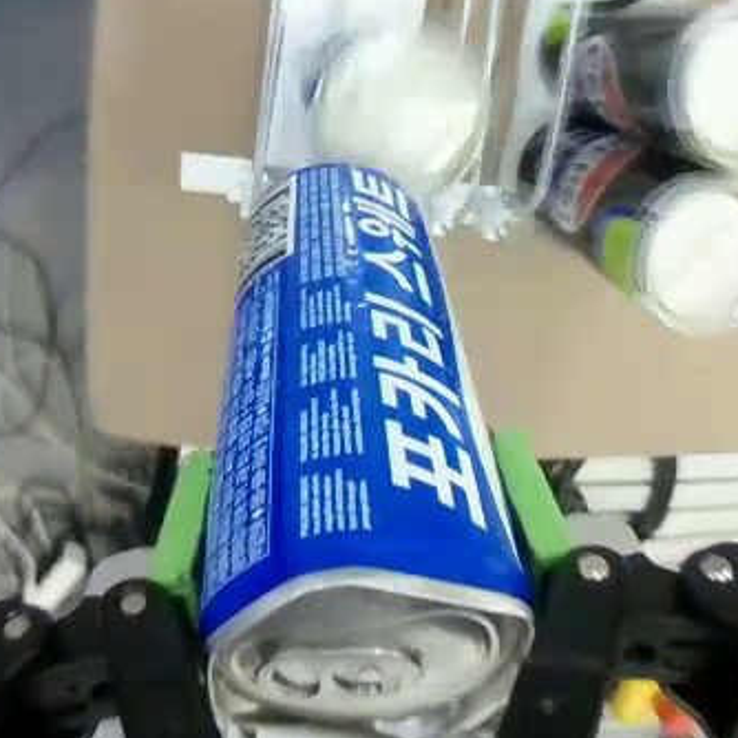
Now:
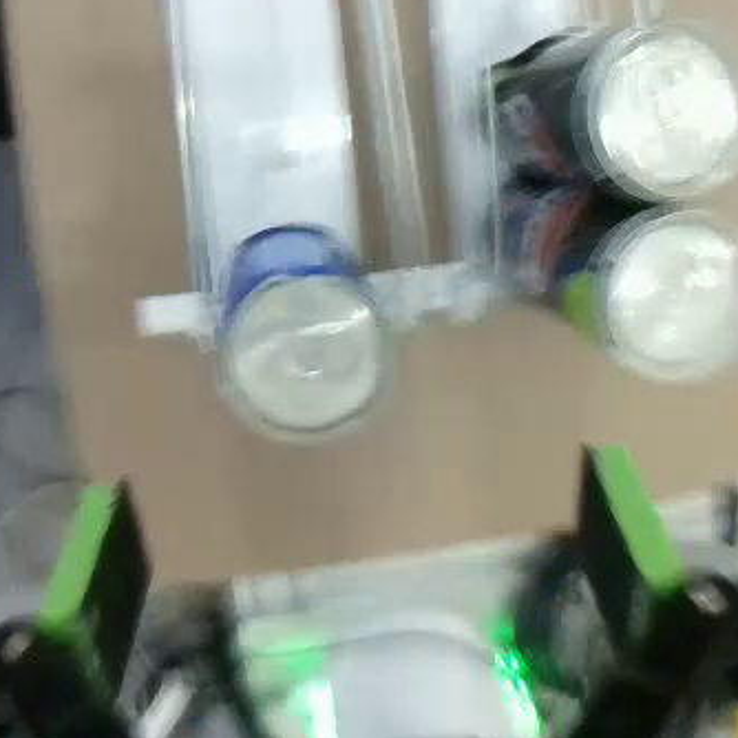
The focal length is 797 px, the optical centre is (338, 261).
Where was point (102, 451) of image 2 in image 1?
[109, 299]
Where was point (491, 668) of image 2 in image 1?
hidden
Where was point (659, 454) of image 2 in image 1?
[629, 414]
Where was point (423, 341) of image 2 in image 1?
[445, 251]
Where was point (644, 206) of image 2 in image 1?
[695, 167]
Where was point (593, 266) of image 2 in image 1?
[642, 213]
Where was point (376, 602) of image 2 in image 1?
hidden
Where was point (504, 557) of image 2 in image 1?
hidden
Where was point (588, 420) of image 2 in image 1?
[574, 365]
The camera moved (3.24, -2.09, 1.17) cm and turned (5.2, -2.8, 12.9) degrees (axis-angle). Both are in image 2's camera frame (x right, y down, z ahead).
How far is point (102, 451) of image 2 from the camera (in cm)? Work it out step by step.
Match in image 1: (109, 299)
Lens distortion: too large to triangulate
Depth ≈ 37.1 cm
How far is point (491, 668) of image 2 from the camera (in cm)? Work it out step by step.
Match in image 1: hidden, so can't triangulate
Depth ≈ 51.8 cm
